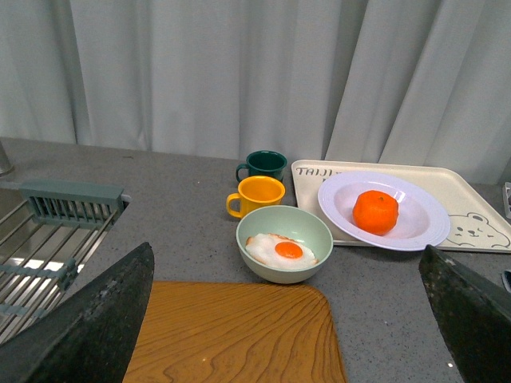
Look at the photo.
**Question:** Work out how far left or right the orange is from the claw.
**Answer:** Right 7.2 inches.

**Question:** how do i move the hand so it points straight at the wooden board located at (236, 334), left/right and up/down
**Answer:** Left 1.2 inches, down 9.9 inches.

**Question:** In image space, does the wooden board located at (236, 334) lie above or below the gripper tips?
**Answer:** Below.

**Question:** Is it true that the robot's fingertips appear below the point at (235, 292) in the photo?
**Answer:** No.

